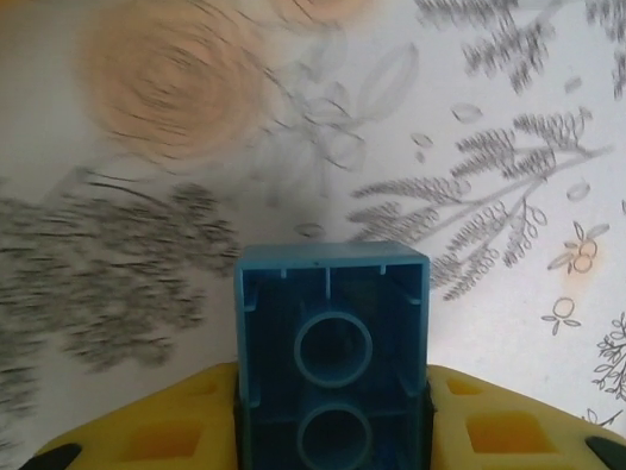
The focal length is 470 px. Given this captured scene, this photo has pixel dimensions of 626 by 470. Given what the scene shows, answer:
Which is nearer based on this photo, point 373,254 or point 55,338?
point 373,254

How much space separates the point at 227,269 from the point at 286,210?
20mm

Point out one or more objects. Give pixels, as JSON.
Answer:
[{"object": "blue brick", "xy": [331, 327]}]

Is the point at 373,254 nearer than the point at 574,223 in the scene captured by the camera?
Yes

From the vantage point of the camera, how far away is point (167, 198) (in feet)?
0.35

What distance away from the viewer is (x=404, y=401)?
8.1 cm

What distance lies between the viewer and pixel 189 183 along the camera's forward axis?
0.11 m

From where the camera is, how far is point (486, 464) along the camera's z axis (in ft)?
0.19

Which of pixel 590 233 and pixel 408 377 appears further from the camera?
pixel 590 233

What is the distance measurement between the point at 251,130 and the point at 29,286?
61 millimetres

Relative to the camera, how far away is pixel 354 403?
0.08 meters

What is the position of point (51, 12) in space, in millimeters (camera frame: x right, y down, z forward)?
(-56, -48, 98)

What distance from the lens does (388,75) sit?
0.356 feet

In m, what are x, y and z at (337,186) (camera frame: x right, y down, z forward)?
(0.006, -0.012, 0.110)

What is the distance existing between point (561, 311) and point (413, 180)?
0.177ft

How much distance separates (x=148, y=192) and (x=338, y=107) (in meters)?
0.05

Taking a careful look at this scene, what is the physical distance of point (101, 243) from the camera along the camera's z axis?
10.6cm

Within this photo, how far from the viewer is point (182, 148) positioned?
0.10 m
